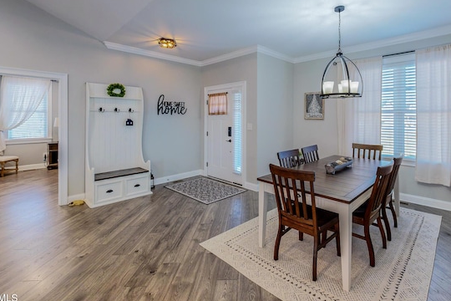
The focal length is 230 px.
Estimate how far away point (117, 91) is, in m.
4.004
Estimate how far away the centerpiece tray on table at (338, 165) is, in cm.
266.4
